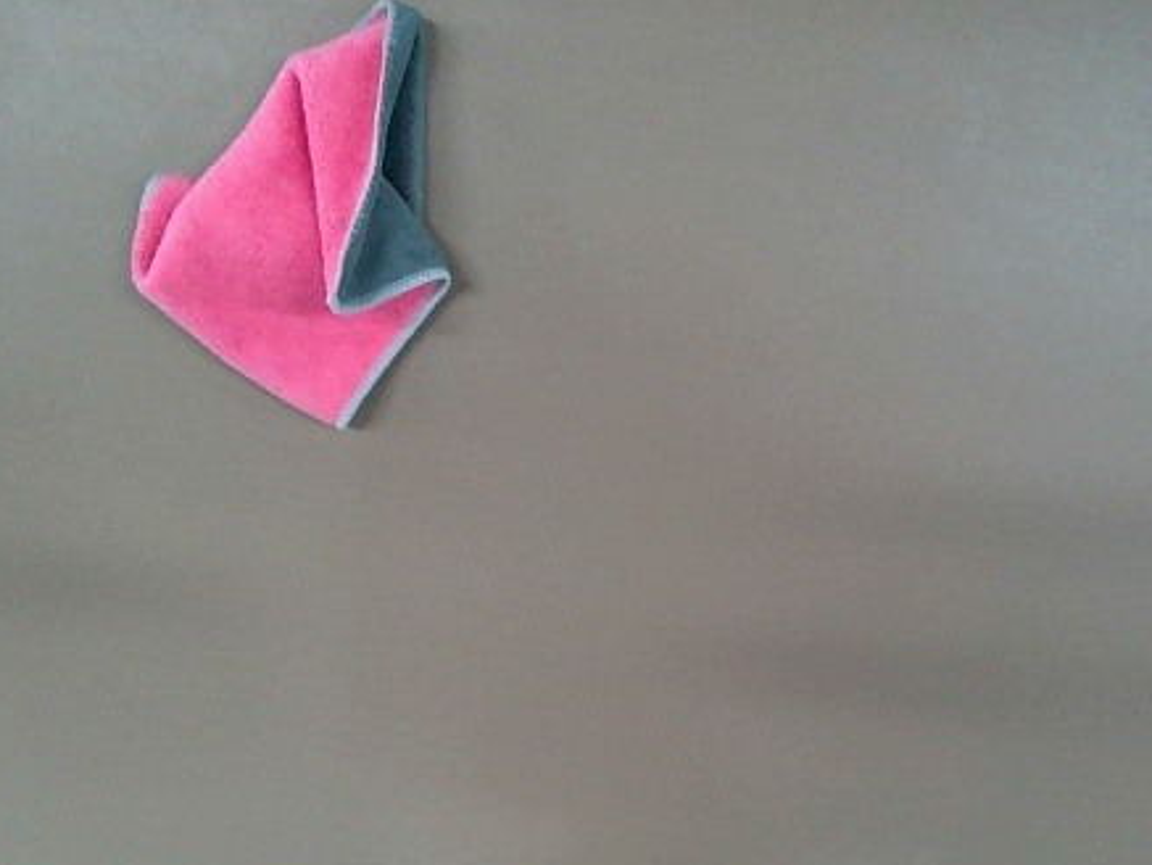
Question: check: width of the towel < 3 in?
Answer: no

